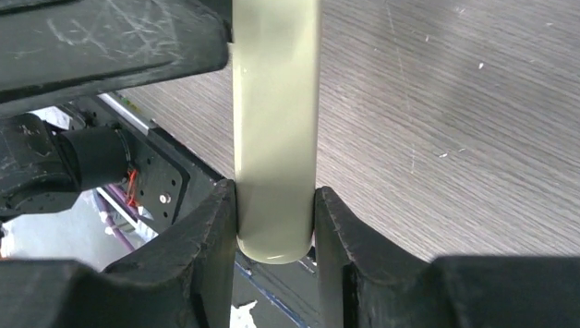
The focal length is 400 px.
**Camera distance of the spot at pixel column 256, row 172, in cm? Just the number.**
13.2

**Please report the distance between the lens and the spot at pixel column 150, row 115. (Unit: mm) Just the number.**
401

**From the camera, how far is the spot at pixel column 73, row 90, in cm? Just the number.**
9.4

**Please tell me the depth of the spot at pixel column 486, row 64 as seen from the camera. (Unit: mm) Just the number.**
220

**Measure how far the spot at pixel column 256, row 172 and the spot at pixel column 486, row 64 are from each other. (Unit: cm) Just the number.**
15.9

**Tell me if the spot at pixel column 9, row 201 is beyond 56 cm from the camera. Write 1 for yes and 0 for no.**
0

